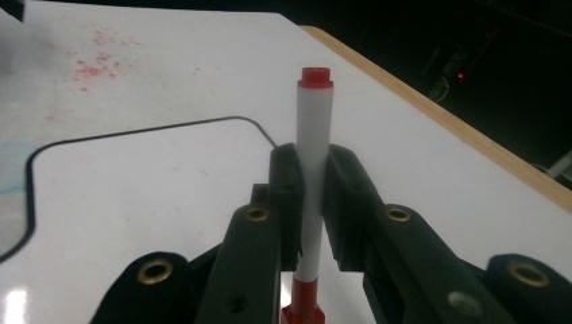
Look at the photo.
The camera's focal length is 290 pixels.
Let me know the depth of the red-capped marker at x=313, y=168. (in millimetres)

About 93 mm.

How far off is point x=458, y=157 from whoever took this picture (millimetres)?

300 mm.

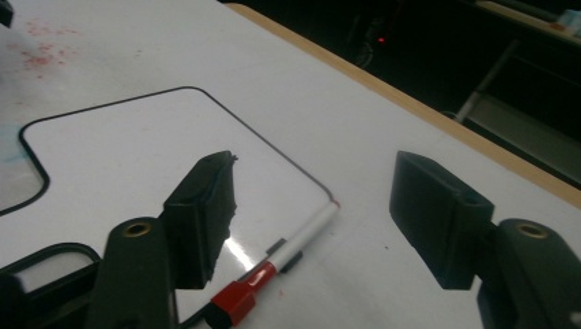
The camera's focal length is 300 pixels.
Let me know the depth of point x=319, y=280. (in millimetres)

About 192 mm.

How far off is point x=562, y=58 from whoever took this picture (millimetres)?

1197 mm.

